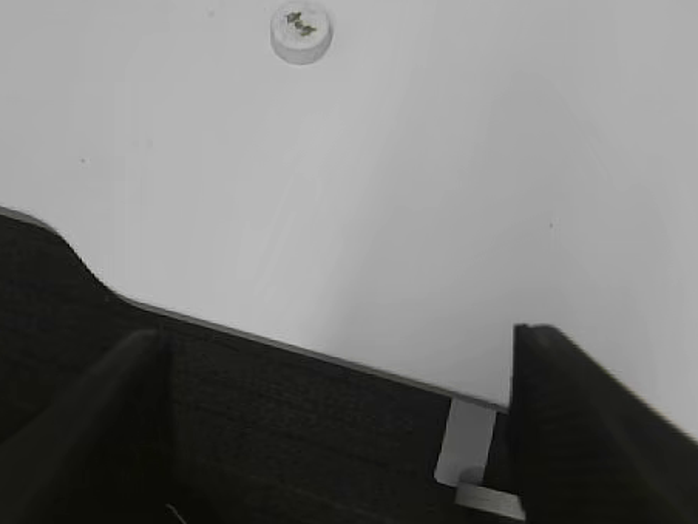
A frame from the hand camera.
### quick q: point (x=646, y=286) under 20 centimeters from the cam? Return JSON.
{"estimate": false}

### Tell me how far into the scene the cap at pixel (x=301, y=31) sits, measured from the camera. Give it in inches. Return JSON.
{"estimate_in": 14.8}

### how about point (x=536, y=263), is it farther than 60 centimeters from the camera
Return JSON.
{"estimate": false}

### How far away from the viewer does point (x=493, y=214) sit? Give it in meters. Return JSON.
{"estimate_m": 0.358}

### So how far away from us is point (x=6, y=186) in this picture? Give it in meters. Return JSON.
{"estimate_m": 0.354}

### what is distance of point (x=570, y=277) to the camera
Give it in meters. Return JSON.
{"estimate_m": 0.349}

